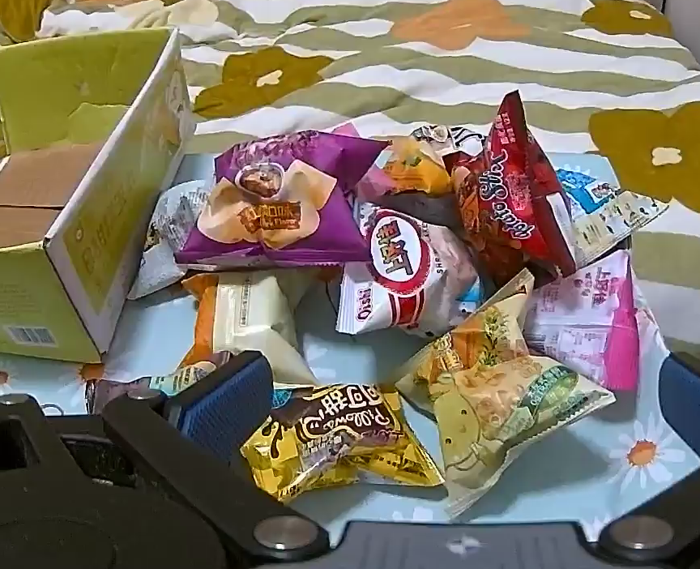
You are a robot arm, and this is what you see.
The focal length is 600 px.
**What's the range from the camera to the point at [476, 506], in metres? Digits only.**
0.331

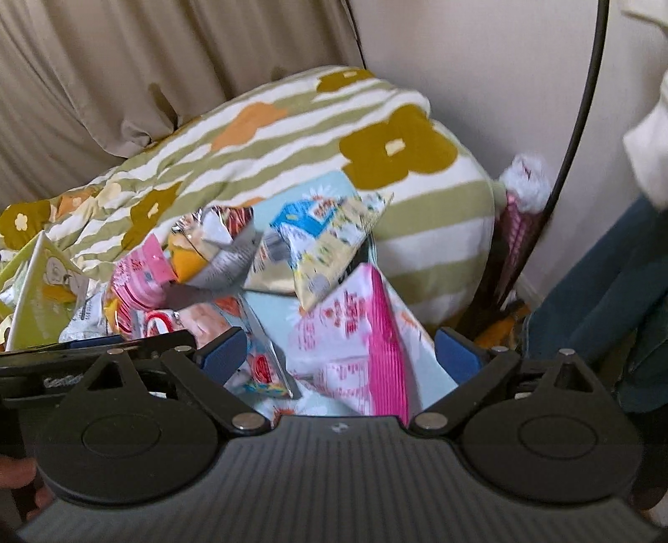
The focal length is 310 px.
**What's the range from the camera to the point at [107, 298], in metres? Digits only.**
0.256

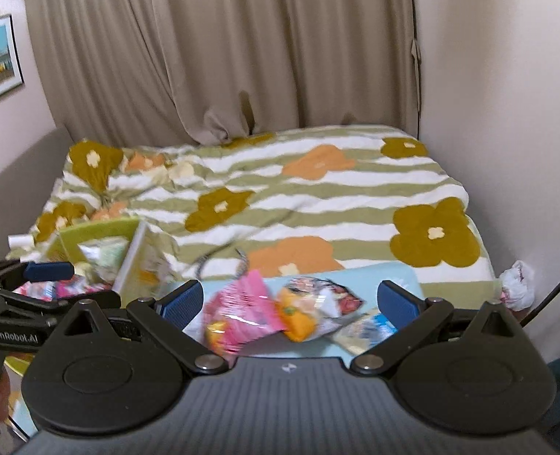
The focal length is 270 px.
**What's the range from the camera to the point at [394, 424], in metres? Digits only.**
0.037

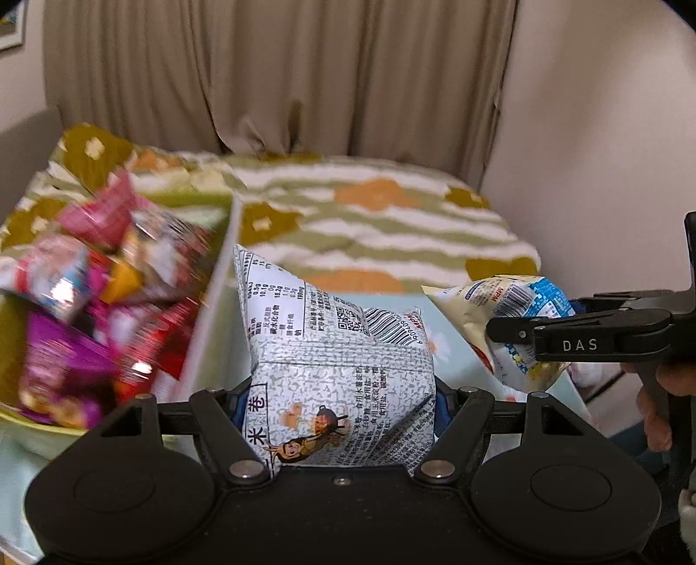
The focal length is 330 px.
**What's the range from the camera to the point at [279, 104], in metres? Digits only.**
1.125

